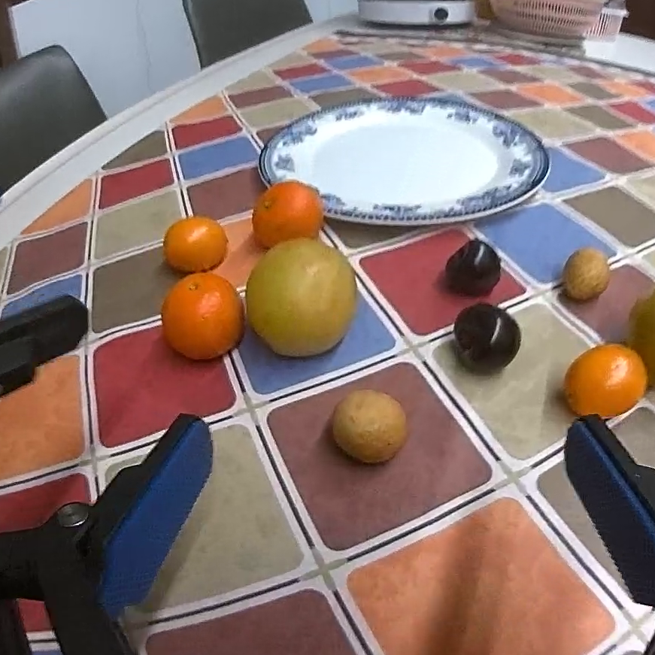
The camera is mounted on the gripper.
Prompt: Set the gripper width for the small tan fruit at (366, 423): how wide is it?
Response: 26 millimeters

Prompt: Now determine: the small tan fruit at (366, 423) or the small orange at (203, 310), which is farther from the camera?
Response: The small orange

